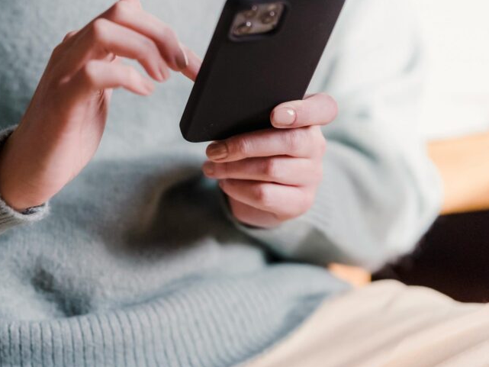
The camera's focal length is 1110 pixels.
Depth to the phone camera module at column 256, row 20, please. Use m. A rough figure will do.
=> 0.67 m
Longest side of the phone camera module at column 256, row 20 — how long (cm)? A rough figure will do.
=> 4 cm
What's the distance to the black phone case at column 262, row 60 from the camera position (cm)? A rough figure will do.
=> 70 cm
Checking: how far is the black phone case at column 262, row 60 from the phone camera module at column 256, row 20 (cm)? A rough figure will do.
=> 4 cm
